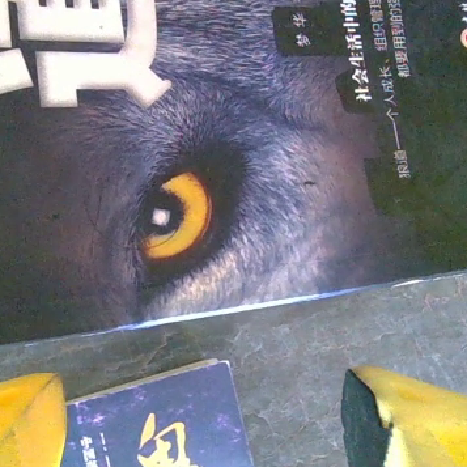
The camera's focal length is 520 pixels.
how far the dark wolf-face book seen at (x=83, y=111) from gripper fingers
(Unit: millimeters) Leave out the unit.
65

